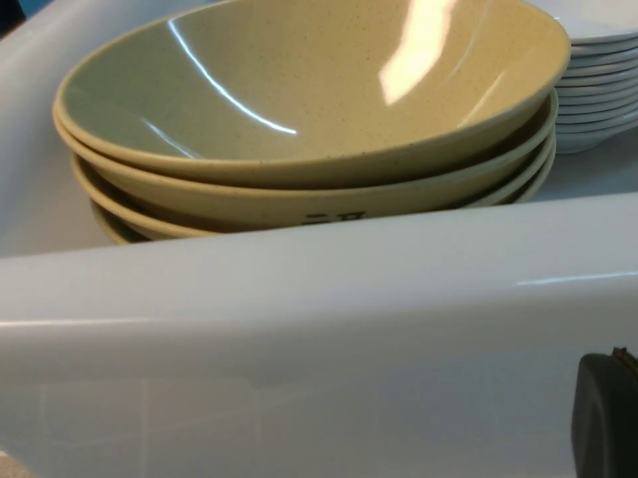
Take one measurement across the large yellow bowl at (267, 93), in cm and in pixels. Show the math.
Physical size ≈ 18.8 cm
Edges: (57, 94), (547, 94)
Size in the image = 547 − 57 = 490 px
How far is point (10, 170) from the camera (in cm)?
22.4
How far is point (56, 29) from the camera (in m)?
0.28
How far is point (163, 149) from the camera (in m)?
0.28
